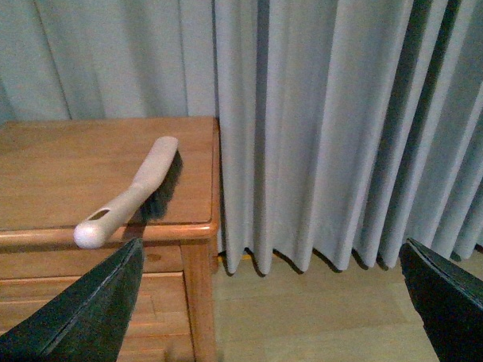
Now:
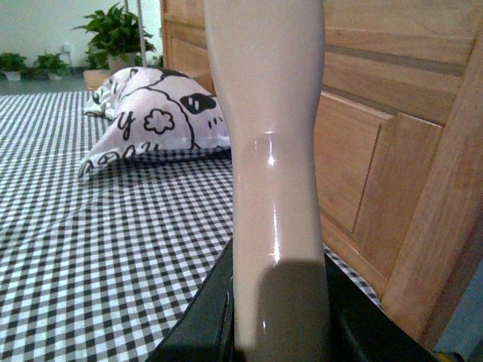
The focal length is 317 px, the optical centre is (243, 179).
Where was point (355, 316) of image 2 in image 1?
on the gripper
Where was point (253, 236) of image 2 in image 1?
moved
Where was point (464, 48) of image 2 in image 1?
out of view
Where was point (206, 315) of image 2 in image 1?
on the gripper
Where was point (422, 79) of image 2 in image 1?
out of view
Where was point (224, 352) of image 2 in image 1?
on the gripper
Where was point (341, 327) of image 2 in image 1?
on the gripper
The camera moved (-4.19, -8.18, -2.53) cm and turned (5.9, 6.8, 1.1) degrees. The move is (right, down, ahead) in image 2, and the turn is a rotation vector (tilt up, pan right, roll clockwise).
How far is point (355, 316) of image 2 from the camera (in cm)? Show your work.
In image 1: it moves with the camera, so can't triangulate
Estimated depth ≈ 6.6 cm
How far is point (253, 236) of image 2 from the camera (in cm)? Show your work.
In image 1: it moved, so can't triangulate
Estimated depth ≈ 7.5 cm
